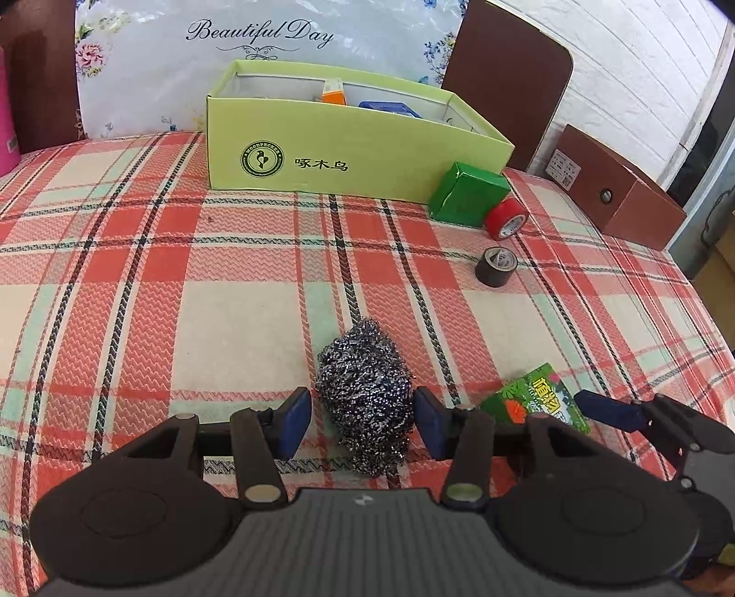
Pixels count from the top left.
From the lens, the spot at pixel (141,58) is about 25.4 centimeters away.
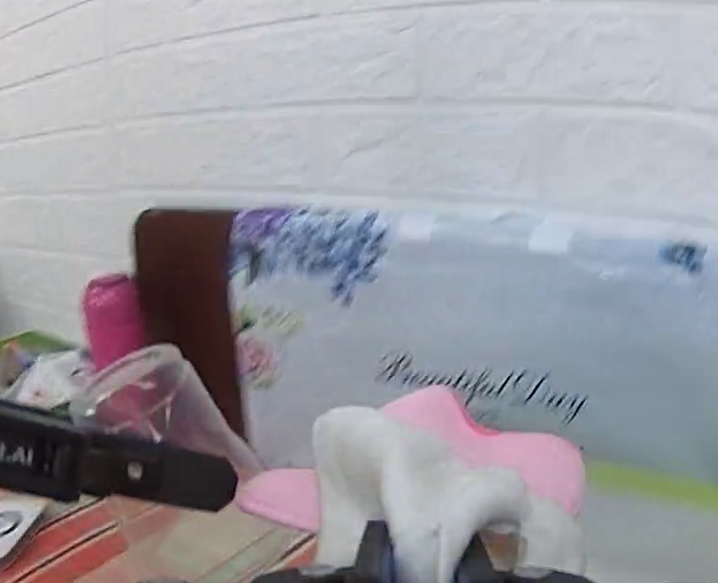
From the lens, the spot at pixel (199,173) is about 68.5 centimeters away.
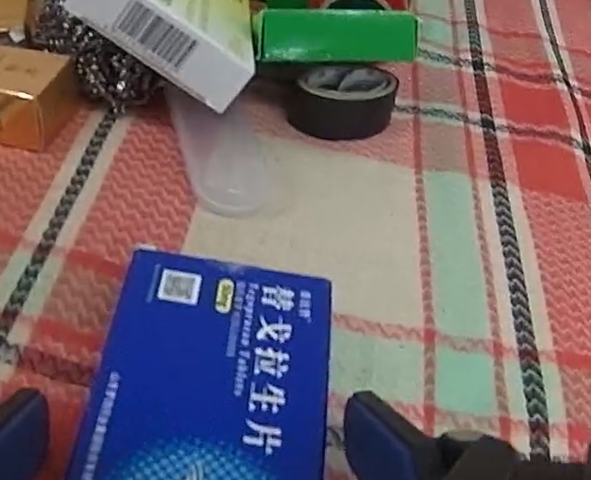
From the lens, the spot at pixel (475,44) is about 34.3 centimeters away.
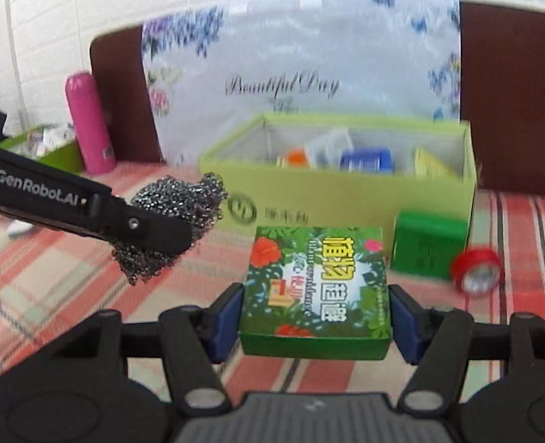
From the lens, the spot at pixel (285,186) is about 35.6 centimeters away.
